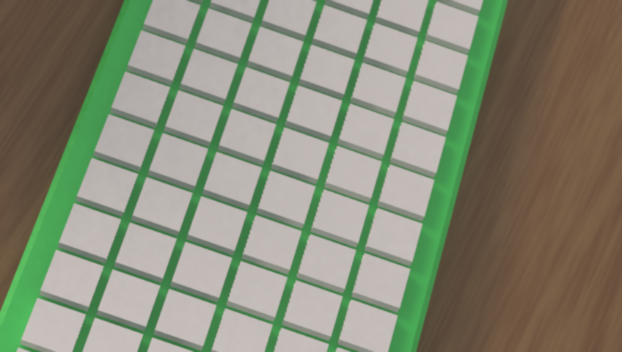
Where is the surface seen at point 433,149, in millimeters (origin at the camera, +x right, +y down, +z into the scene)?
(42, -9, 774)

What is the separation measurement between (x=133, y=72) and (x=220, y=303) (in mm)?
92

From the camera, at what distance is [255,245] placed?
73.5 cm

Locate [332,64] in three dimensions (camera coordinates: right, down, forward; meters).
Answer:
(0.008, -0.039, 0.783)

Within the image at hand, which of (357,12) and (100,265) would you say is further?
(357,12)

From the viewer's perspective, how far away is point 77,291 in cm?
71.0

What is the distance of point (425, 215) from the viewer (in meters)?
0.76

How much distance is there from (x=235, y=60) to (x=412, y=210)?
3.22 inches

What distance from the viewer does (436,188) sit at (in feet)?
2.52

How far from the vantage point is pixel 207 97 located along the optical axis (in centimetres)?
76.6

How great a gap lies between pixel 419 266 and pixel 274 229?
0.166ft

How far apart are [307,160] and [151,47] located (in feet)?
0.22

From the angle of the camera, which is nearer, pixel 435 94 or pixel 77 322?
pixel 77 322

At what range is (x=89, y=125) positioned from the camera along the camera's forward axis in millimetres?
750

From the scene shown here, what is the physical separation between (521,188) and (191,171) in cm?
12.4

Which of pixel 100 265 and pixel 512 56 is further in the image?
pixel 512 56

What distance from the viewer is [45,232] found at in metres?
0.72

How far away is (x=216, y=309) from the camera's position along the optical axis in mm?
722

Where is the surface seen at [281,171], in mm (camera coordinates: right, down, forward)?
(-10, -2, 757)

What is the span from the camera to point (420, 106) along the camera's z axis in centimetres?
78.2

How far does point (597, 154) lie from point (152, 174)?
0.17 meters
